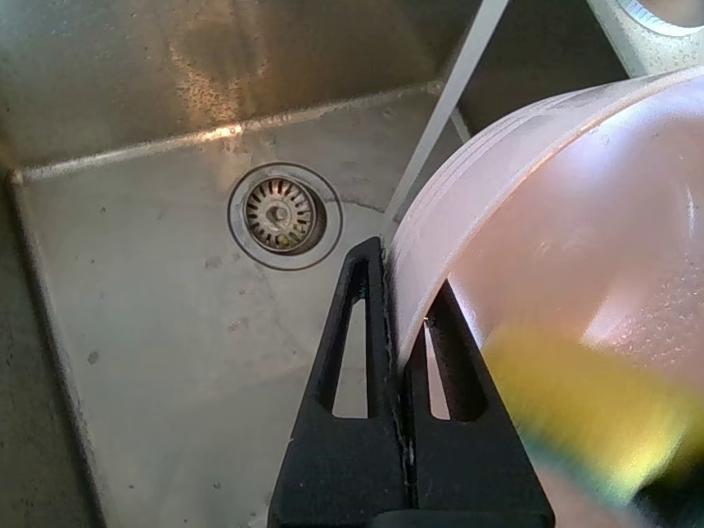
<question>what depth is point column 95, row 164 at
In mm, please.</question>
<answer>507 mm from the camera.</answer>
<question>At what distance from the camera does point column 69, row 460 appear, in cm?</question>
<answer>40 cm from the camera.</answer>
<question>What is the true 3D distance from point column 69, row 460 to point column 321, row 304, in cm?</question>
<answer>Just about 25 cm.</answer>
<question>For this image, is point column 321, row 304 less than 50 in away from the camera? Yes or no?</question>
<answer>yes</answer>
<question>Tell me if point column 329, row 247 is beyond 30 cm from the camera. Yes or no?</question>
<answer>yes</answer>
